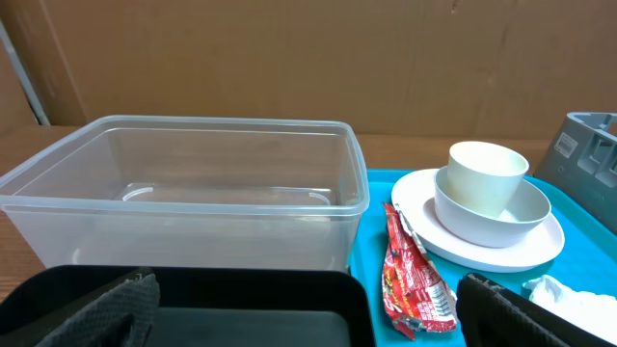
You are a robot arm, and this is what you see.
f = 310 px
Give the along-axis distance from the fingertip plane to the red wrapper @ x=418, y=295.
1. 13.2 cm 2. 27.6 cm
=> 1. 13.2 cm
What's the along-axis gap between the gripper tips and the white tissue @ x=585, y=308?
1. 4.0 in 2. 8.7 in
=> 1. 4.0 in
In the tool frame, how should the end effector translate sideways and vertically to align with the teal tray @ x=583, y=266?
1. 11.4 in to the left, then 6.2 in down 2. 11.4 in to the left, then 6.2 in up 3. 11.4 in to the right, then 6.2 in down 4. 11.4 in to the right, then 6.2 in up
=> 3. 11.4 in to the right, then 6.2 in down
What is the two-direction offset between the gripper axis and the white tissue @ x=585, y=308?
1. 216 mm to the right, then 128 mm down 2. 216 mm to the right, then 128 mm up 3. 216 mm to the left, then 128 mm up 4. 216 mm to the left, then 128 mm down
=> 1. 216 mm to the right, then 128 mm down
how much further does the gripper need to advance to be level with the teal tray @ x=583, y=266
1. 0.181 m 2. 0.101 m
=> 1. 0.181 m
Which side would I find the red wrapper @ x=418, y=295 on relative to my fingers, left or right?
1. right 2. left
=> 1. right
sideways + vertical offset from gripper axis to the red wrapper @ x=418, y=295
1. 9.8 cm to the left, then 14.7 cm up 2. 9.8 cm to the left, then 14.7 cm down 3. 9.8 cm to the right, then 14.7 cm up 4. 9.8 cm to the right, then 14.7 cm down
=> 4. 9.8 cm to the right, then 14.7 cm down
